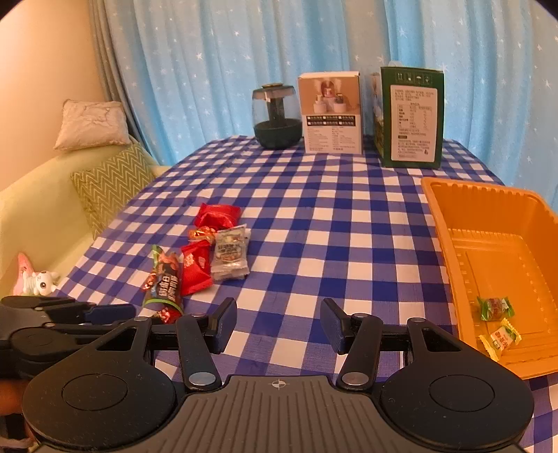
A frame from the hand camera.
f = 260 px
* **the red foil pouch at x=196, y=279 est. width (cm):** 3.3
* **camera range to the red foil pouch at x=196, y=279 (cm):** 28.8
